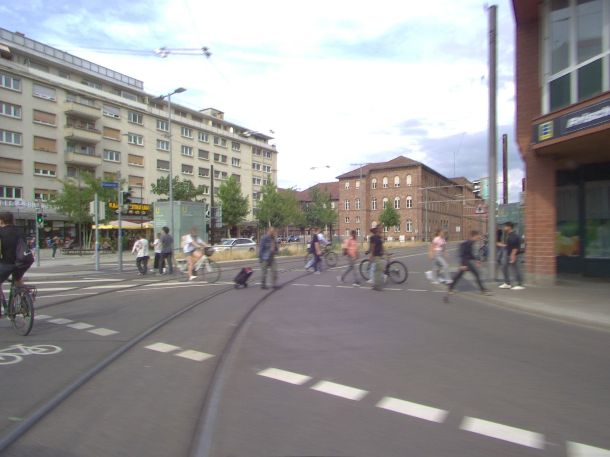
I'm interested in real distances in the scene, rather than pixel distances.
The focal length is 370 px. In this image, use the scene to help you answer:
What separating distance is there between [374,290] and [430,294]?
153 cm

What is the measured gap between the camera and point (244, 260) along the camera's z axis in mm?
22629

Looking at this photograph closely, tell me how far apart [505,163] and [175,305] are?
45549 millimetres

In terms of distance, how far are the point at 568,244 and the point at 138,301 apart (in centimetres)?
1372

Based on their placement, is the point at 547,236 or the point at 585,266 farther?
the point at 585,266

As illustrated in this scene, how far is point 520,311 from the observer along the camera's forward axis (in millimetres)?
7919

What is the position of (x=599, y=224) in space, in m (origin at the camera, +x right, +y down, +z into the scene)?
(9.30, -0.11, 11.68)

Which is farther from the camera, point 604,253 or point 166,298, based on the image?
point 604,253

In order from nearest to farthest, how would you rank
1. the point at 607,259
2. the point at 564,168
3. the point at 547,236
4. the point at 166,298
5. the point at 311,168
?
the point at 166,298 < the point at 547,236 < the point at 607,259 < the point at 564,168 < the point at 311,168

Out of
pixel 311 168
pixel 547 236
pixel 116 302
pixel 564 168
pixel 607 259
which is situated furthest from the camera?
pixel 311 168

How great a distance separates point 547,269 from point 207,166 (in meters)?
57.3

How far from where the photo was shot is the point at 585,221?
1179cm

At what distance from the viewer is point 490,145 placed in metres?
11.7

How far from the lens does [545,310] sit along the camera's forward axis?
24.5 feet

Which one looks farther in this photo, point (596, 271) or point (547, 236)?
point (596, 271)

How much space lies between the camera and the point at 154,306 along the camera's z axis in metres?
8.13

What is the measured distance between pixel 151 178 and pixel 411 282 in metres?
48.2

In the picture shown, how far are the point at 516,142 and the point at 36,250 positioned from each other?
11.8 m

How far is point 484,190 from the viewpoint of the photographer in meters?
11.8

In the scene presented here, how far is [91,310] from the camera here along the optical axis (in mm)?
7700

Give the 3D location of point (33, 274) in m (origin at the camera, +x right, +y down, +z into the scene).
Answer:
(-4.32, 0.71, 6.01)

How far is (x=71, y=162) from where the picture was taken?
44.1 metres

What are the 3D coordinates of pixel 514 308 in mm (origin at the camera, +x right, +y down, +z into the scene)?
(4579, 1676, 8079)
